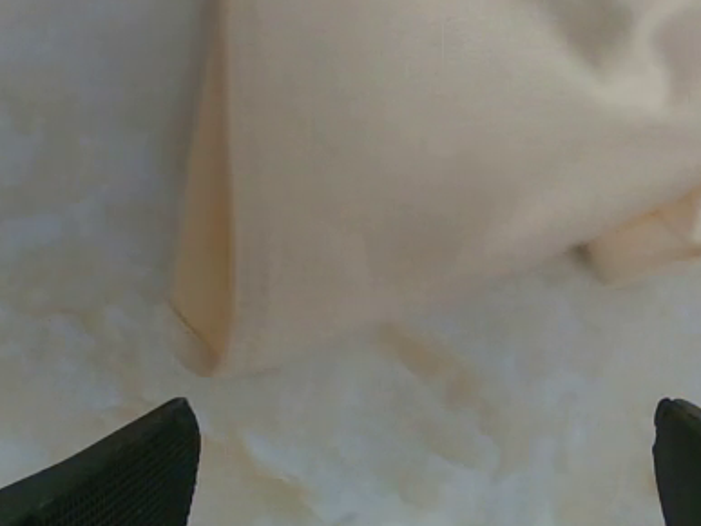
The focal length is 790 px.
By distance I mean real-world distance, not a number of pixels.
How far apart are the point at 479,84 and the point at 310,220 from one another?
57 mm

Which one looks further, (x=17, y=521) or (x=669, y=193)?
(x=669, y=193)

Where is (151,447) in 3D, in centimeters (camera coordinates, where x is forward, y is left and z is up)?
(12.6, 3.1, -2.9)

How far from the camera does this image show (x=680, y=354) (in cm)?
23.3

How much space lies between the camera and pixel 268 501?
199mm

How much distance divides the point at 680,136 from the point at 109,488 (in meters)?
0.17

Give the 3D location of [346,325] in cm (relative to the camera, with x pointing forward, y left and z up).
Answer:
(20.4, 0.0, -1.6)

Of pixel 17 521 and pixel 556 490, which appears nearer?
pixel 17 521

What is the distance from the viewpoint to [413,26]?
0.21 m

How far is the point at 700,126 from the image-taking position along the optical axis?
21.1 centimetres

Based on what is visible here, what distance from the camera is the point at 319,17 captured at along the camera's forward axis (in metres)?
0.20

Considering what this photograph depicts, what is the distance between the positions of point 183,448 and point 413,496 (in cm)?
8.8

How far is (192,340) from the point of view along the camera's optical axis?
0.639 ft

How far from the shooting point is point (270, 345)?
0.646 ft

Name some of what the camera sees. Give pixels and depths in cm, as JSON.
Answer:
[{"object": "napkin", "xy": [497, 84], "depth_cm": 20.7}]

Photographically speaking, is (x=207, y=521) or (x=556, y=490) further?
(x=556, y=490)

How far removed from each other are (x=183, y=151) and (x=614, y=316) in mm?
130

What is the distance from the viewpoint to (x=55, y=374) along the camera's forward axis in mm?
186
